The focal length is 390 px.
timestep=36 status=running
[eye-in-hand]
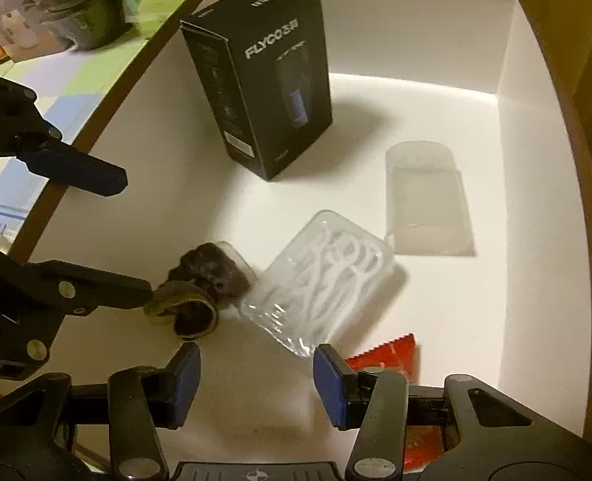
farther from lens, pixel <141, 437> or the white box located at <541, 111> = white box located at <541, 111>
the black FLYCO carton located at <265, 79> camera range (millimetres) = 227
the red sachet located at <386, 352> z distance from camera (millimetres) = 207
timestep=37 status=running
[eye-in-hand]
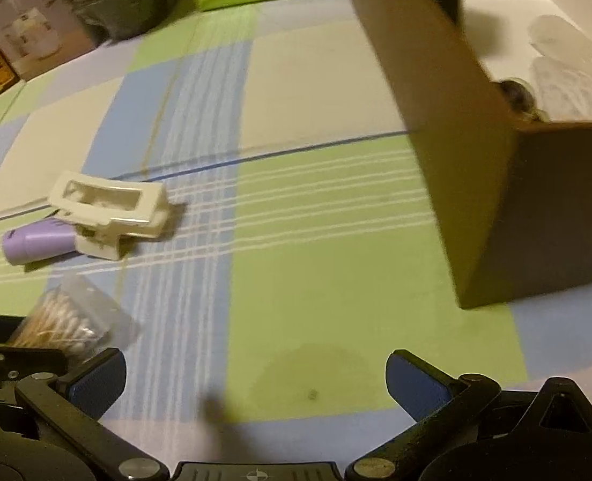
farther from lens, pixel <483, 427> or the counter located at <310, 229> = counter located at <310, 229>
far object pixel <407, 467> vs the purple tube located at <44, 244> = purple tube located at <44, 244>
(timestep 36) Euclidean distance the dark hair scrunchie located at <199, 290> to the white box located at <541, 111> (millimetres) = 224
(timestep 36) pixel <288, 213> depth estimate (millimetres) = 279
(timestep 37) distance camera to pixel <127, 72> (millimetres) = 385
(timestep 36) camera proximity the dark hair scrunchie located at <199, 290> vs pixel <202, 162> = dark hair scrunchie located at <199, 290>
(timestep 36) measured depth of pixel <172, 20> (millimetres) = 233
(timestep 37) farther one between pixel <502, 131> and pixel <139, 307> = pixel <139, 307>
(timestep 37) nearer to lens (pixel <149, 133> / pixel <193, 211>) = pixel <193, 211>
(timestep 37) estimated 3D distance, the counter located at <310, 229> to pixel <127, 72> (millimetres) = 306
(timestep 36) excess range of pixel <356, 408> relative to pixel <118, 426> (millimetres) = 28
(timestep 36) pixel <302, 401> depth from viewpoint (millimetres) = 214
